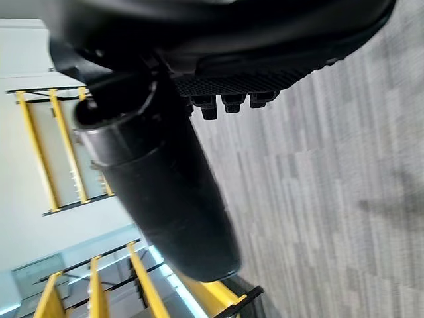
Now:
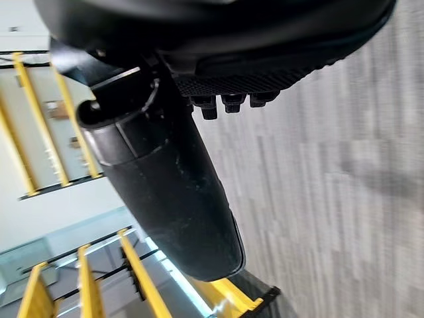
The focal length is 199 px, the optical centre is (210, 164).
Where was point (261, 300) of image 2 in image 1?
[245, 296]
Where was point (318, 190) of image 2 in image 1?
[279, 196]
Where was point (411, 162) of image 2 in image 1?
[329, 170]
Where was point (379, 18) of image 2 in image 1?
on the gripper
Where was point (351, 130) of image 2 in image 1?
[292, 149]
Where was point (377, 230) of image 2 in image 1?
[319, 225]
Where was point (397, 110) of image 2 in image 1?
[315, 134]
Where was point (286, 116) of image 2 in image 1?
[253, 139]
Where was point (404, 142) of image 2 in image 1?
[323, 156]
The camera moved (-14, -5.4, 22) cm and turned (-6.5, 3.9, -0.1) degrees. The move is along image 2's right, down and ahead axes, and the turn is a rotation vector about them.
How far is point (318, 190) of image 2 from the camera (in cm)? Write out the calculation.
In image 1: (279, 196)
Lens distortion: small
Without the rotation = (279, 196) rotated by (6.5, -3.9, 0.1) degrees = (263, 173)
Disparity in x = 263 − 318 = -55 px
Pixels from centre = 263 − 210 = 53 px
Depth = (focal length × move right − pixels from centre × move ahead) ÷ disparity = (199 × (-14) − 53 × 22) ÷ (-55) = (-2786 − 1166) ÷ (-55) = -3952 ÷ (-55) = 71.9 cm
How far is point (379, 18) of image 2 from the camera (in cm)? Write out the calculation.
In image 1: it moves with the camera, so can't triangulate
Estimated depth ≈ 4.7 cm
